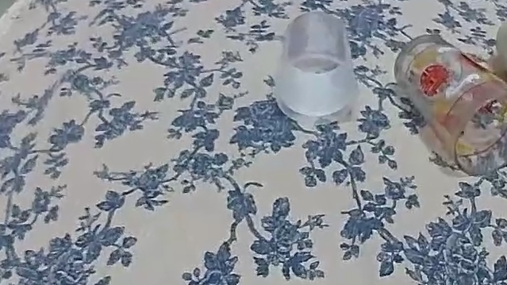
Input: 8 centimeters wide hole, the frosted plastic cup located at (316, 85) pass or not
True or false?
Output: true
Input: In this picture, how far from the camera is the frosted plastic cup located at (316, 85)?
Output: Close to 348 millimeters.
